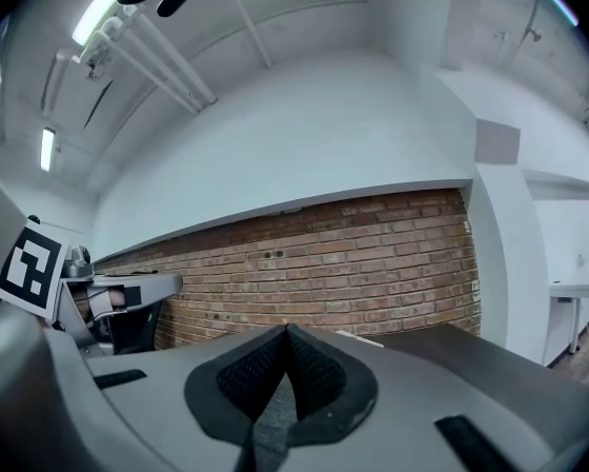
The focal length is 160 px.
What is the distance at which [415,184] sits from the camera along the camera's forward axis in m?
0.64

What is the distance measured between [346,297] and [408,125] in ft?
3.18

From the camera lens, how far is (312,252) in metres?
0.81

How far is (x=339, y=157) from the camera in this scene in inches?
29.20

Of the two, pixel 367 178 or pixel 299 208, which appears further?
pixel 299 208

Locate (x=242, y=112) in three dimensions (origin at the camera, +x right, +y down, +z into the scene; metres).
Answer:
(-0.400, -0.991, 1.066)

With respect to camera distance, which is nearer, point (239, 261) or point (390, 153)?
point (390, 153)

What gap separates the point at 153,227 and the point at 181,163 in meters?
0.60

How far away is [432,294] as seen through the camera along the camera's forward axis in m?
0.60

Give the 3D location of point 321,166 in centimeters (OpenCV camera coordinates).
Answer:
(13.3, -34.0, 75.5)

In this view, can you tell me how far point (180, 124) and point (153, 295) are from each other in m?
2.17

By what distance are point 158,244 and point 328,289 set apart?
1.53 meters

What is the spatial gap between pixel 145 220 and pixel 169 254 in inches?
18.41

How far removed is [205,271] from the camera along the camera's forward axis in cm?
97.4

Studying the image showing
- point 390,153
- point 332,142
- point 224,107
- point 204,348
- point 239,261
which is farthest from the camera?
point 224,107

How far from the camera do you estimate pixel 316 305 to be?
2.436ft

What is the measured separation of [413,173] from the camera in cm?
62.4

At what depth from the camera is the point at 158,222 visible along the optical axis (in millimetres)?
1076

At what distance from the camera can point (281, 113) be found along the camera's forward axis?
3.069 feet

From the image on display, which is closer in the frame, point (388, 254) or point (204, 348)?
point (204, 348)

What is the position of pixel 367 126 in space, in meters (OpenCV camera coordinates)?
(0.396, -0.590, 0.740)

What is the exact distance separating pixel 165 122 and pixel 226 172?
6.275ft

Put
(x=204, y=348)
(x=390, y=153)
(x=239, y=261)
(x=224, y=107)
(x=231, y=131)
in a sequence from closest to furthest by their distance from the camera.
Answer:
(x=204, y=348) < (x=390, y=153) < (x=239, y=261) < (x=231, y=131) < (x=224, y=107)
